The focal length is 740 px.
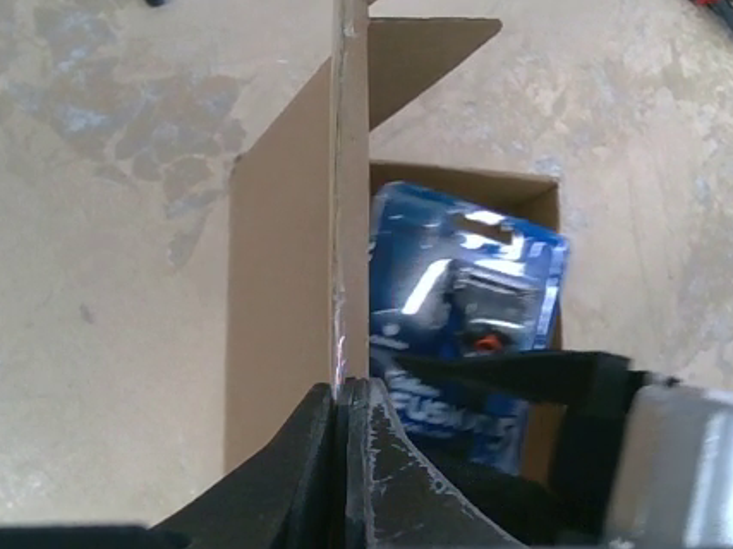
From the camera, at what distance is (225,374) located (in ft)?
1.372

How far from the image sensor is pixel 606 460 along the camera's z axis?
246 mm

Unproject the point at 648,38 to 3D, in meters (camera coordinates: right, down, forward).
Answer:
(0.201, -0.168, 0.516)

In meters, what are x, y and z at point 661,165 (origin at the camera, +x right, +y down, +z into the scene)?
(0.207, -0.076, 0.508)

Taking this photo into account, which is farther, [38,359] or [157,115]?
[157,115]

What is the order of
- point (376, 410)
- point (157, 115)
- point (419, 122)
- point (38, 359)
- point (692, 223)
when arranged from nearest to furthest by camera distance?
point (376, 410) → point (38, 359) → point (157, 115) → point (419, 122) → point (692, 223)

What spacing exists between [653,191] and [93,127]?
36.3 centimetres

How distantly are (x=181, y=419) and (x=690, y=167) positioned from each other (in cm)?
38.2

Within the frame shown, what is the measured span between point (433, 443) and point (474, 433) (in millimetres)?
18

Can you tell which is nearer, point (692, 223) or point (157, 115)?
point (157, 115)

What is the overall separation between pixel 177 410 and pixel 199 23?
0.735ft

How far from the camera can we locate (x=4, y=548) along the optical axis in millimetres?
35

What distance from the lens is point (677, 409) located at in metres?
0.190

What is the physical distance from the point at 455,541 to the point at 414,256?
0.255 metres

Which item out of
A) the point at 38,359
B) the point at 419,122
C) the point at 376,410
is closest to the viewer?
the point at 376,410

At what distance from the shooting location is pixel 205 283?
42.0 centimetres

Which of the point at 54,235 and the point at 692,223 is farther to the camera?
the point at 692,223

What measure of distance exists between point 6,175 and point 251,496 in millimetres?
367

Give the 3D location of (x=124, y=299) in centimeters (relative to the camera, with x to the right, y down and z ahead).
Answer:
(-13.2, 1.3, 40.8)

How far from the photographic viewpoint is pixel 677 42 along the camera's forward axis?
1.712 feet

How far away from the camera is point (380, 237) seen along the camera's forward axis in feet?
1.085

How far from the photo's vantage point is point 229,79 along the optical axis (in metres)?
0.435

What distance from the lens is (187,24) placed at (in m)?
0.432
